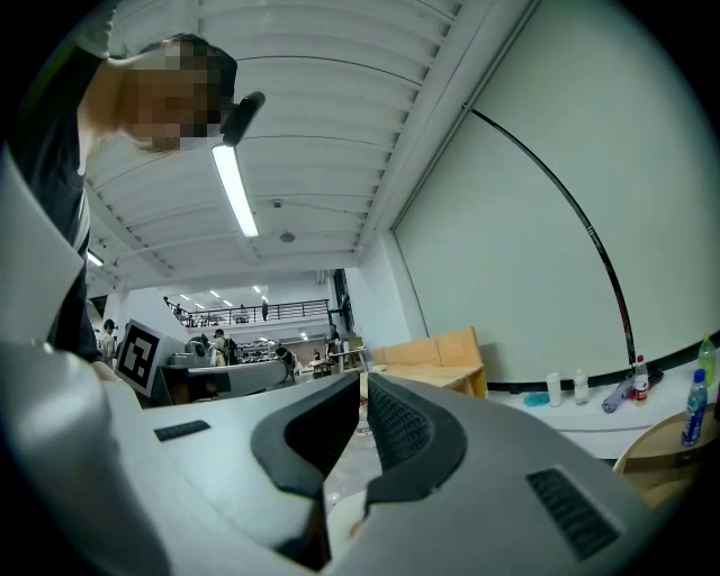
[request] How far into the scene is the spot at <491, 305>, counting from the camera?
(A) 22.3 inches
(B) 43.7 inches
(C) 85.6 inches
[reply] (B) 43.7 inches
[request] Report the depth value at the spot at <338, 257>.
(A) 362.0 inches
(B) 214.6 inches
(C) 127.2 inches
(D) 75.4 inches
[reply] (C) 127.2 inches
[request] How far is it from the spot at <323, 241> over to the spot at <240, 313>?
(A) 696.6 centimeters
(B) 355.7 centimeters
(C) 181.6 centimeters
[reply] (B) 355.7 centimeters
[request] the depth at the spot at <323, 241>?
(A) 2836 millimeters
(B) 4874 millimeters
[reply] (A) 2836 millimeters
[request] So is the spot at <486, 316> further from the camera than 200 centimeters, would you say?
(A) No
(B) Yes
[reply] (A) No
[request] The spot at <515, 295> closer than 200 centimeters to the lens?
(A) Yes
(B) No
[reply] (A) Yes
